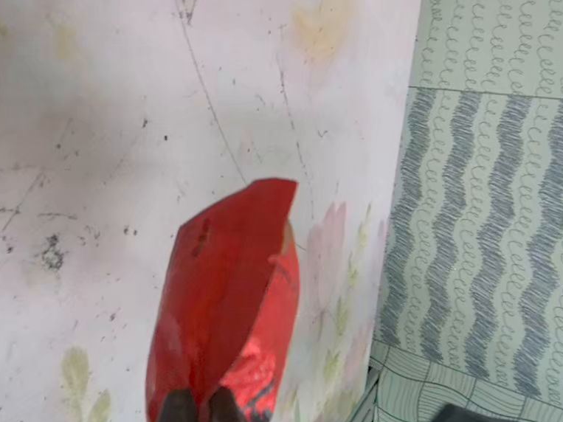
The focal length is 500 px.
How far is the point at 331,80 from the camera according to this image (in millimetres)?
398

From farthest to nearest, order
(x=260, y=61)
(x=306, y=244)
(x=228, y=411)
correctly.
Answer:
(x=306, y=244) → (x=260, y=61) → (x=228, y=411)

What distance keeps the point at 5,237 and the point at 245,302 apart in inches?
3.80

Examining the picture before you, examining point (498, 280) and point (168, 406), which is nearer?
point (168, 406)

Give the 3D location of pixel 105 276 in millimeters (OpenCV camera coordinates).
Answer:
(-72, 24, 197)

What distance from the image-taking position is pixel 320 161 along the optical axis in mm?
410

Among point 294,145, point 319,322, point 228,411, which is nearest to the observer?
point 228,411

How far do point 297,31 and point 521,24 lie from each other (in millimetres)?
490

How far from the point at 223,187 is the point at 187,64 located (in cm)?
7.4

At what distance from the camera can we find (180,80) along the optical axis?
216mm

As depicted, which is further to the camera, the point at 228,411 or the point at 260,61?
the point at 260,61

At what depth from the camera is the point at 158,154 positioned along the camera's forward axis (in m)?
0.212

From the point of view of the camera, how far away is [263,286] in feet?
0.317

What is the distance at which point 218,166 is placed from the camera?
26.3cm

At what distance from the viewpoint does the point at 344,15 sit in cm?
40.2

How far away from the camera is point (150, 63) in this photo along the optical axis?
19.5 centimetres

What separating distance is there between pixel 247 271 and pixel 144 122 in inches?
4.80

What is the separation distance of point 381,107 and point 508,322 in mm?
344

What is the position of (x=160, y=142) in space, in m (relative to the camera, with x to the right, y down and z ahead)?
(-0.054, -0.028, 0.212)

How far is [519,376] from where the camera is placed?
73.6 cm

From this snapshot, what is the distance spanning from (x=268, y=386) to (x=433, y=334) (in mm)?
713

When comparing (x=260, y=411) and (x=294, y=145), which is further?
(x=294, y=145)

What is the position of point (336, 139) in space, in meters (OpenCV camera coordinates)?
(0.044, -0.060, 0.439)
